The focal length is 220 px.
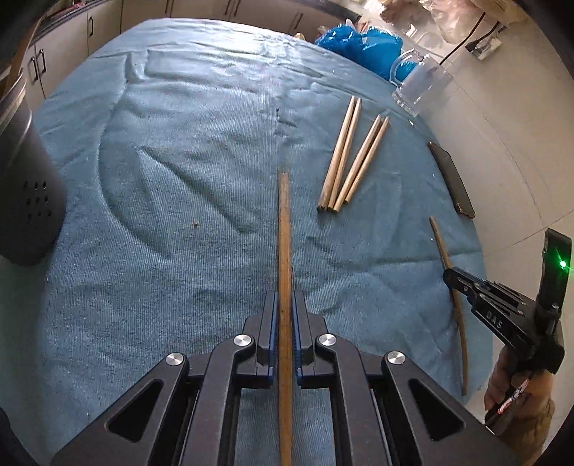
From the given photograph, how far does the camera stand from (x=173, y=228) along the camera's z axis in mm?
122

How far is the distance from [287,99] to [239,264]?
196mm

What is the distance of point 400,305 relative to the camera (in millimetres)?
166

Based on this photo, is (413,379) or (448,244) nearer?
(413,379)

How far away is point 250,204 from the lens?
148 mm

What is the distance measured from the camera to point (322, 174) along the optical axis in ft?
0.609

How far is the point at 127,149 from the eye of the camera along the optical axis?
0.410ft

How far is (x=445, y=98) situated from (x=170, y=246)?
30.23 inches

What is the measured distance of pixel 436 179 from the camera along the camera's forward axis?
0.974ft

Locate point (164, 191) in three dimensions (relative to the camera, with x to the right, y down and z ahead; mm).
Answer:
(-79, -32, 127)

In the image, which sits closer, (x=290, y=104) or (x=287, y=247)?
(x=287, y=247)

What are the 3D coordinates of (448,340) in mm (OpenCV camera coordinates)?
(182, 112, 176)

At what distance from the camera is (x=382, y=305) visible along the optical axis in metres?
0.158

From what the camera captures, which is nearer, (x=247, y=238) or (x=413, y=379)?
(x=413, y=379)

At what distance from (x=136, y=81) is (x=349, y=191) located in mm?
256

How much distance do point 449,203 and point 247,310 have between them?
35.3 centimetres

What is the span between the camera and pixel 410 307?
16.9cm

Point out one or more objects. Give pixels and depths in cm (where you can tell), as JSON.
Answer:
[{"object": "wooden chopstick", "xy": [284, 237], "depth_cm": 14.7}, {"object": "dark perforated utensil holder", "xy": [25, 186]}, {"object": "blue towel", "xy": [179, 179], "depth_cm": 13.5}]
